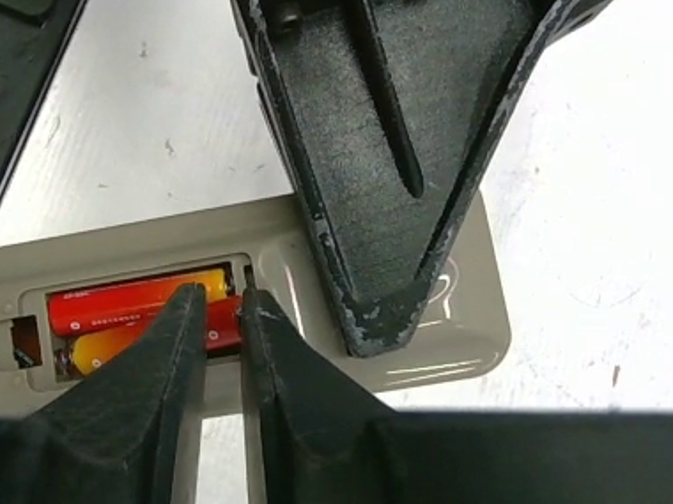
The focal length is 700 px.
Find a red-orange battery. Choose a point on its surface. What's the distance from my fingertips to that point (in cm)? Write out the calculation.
Where the fingertips would meet: pixel (221, 308), depth ≈ 14.9 cm
Red-orange battery: pixel (107, 306), depth ≈ 16.1 cm
Forward = object depth - fingertip depth = 16.1 - 14.9 = 1.2 cm
Right of the fingertips ≈ -2.7 cm
Down from the fingertips ≈ 0.1 cm
Straight-line distance = sqrt(forward^2 + right^2 + down^2) = sqrt(1.2^2 + (-2.7)^2 + 0.1^2) = 3.0 cm
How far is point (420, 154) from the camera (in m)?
0.147
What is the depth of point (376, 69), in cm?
14.4
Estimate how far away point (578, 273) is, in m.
0.398
